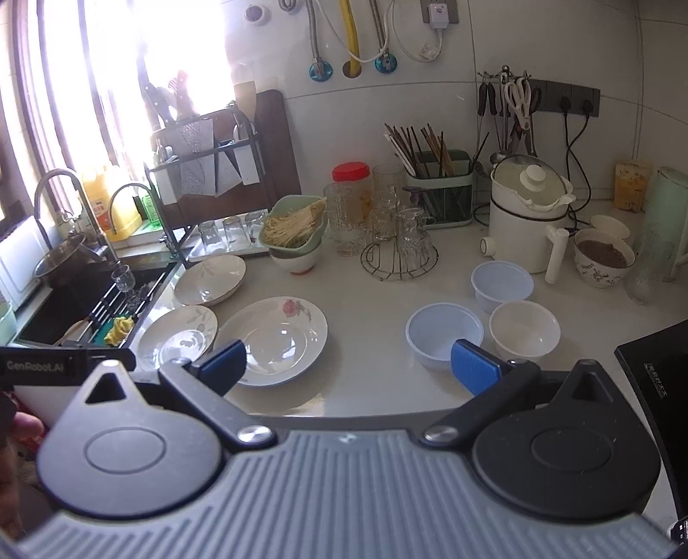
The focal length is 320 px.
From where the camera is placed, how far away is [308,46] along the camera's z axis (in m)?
0.616

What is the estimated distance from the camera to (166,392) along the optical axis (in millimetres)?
73

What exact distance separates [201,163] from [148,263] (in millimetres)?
426

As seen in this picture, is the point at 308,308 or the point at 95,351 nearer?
the point at 95,351

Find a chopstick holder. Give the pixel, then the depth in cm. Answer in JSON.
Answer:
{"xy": [439, 189], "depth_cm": 70.6}

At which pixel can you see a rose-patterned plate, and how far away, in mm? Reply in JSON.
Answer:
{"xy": [275, 340], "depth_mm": 525}

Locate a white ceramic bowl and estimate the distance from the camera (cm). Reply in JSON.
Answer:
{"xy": [525, 329], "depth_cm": 45.9}

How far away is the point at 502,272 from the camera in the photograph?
0.549 meters

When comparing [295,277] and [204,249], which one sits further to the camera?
[204,249]

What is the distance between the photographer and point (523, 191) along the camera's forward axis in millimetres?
528

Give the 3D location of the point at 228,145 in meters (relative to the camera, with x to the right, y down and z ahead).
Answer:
(-0.255, -0.250, 0.605)

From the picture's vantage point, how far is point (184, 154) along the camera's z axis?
2.011ft

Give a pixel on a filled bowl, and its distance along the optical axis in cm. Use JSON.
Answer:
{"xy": [602, 258], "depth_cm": 50.2}

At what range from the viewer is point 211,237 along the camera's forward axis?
0.807 meters

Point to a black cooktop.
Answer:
(658, 374)

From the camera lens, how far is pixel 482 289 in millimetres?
552

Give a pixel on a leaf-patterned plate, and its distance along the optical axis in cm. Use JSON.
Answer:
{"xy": [181, 338], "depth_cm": 55.4}

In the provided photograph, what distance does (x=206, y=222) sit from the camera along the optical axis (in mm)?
785

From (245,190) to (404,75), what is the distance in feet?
1.553

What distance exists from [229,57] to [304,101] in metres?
0.234

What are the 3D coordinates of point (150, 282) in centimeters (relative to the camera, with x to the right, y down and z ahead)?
(-57.5, 5.4, 79.1)

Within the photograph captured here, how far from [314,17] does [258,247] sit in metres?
0.573

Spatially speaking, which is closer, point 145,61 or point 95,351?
point 95,351
